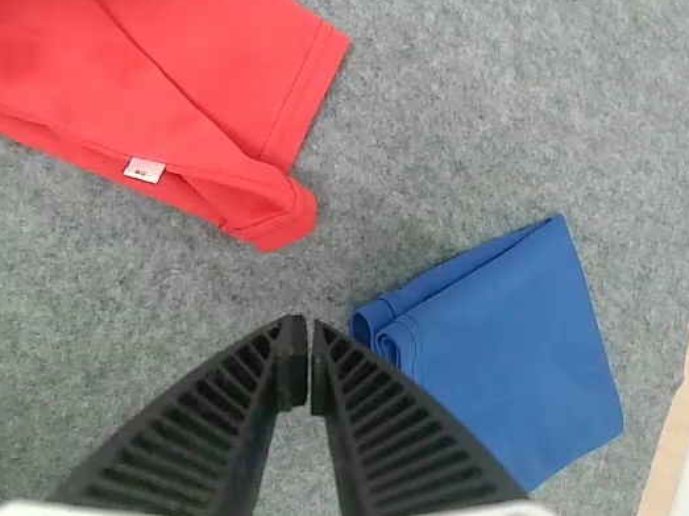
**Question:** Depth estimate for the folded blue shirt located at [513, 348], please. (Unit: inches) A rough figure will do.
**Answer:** 15 in

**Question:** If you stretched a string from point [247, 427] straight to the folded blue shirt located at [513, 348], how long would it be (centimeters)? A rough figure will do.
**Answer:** 30 cm

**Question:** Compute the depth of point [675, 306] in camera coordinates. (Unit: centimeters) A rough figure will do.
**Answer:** 47 cm

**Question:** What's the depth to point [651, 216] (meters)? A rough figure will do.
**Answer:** 0.45 m

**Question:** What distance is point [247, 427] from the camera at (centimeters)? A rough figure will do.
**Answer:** 10 cm

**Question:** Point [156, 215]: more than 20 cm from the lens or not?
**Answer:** yes

